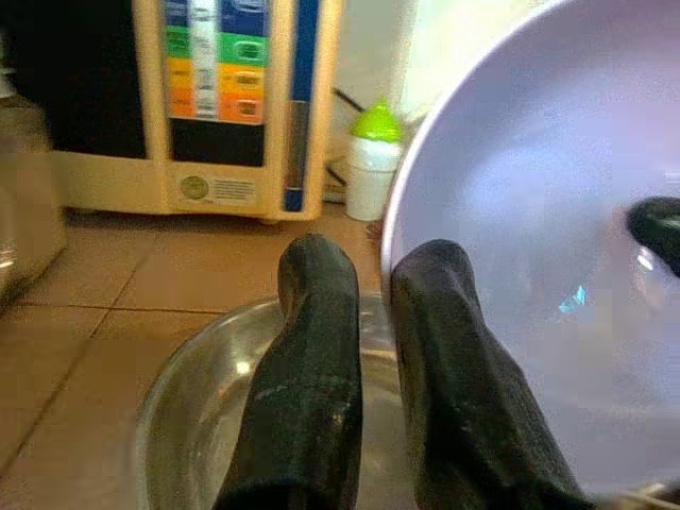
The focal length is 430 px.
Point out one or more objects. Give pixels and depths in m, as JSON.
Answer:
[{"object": "steel bowl", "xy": [201, 424], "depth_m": 0.186}]

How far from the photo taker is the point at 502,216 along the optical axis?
0.139 meters

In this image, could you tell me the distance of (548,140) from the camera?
0.132 m

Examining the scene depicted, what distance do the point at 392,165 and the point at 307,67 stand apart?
135 millimetres

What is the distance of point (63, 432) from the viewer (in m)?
0.184

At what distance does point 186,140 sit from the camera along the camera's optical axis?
31.3 cm

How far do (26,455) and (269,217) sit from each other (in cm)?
22.1

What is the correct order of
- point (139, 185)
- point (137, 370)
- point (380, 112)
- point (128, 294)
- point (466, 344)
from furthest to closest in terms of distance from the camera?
point (380, 112) > point (139, 185) > point (128, 294) > point (137, 370) > point (466, 344)

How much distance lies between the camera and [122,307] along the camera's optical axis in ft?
0.862

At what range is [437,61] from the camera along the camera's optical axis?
0.469 metres

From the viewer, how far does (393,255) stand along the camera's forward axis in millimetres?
105

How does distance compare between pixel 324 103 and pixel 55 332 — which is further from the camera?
pixel 324 103

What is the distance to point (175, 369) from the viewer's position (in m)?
0.185

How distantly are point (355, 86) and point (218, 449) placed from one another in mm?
399

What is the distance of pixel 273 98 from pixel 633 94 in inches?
9.38

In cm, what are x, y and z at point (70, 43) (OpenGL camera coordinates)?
(-17.7, 13.9, -27.6)

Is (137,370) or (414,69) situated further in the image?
(414,69)

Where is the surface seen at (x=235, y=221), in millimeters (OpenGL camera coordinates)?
(-96, 31, -379)
